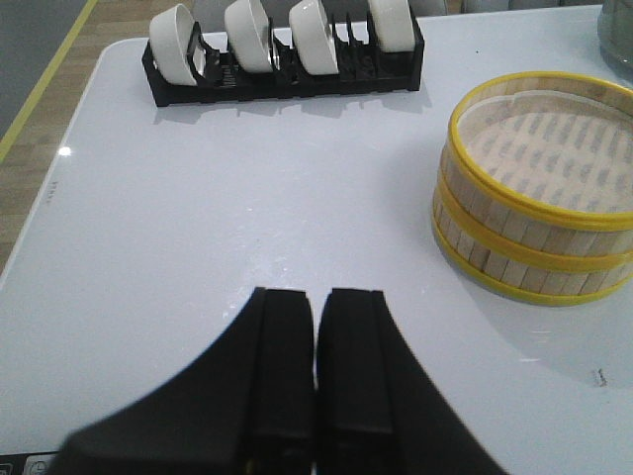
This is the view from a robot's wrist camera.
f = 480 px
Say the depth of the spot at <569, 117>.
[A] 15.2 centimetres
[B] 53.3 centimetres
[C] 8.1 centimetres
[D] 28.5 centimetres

B

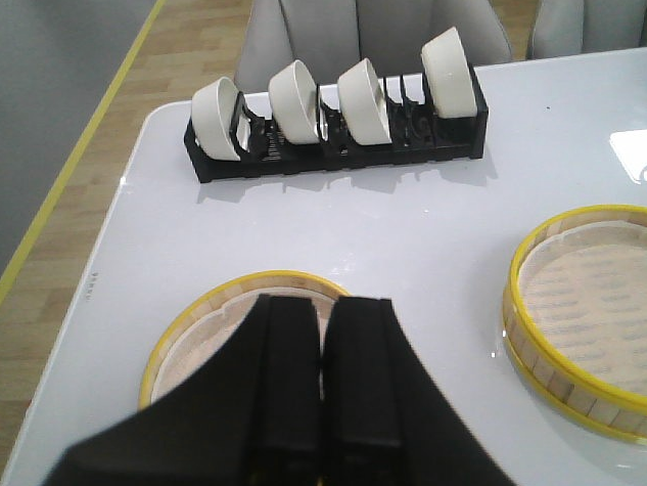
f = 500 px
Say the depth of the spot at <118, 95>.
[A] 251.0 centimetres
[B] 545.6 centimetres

A

